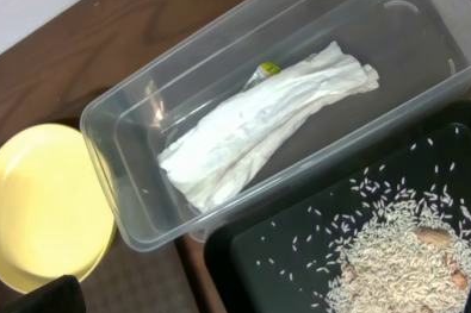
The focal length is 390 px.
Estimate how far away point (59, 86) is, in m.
0.45
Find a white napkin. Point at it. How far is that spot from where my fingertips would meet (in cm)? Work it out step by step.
Where the fingertips would meet: pixel (268, 312), depth ≈ 9.5 cm
White napkin: pixel (218, 155), depth ≈ 34.9 cm
Forward = object depth - fingertip depth = 34.9 - 9.5 = 25.4 cm
Right of the fingertips ≈ -4.6 cm
Down from the fingertips ≈ -4.9 cm
Distance = √(forward² + right² + down²) = √(25.4² + (-4.6)² + (-4.9)²) = 26.3 cm
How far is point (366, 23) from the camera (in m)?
0.36
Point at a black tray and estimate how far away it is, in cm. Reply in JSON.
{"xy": [268, 299], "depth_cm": 36.5}
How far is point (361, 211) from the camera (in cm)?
35.0
